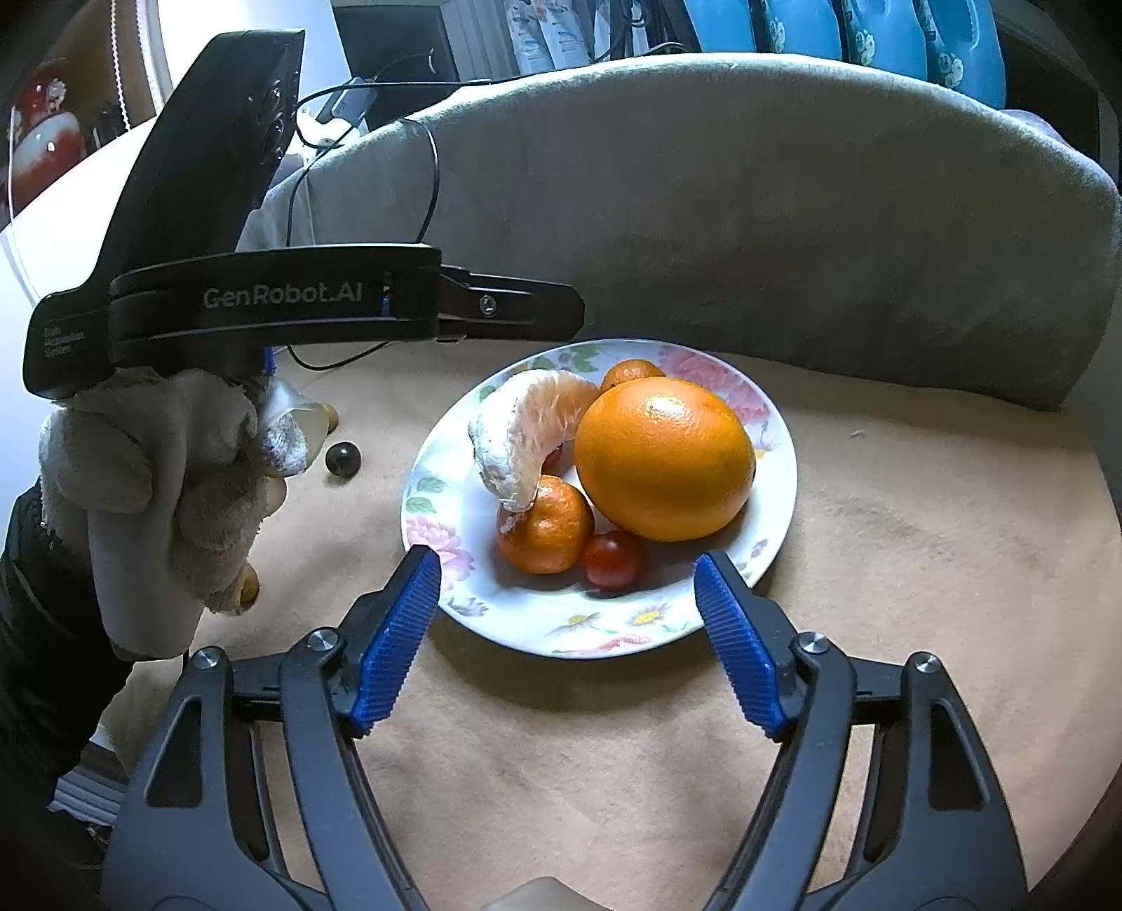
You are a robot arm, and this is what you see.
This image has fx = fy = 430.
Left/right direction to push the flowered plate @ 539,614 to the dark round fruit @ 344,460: left.
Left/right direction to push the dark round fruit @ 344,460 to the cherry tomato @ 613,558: right.
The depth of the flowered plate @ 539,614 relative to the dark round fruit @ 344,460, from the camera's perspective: closer.
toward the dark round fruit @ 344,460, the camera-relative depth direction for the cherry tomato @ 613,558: farther
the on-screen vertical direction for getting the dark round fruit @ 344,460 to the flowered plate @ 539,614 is down
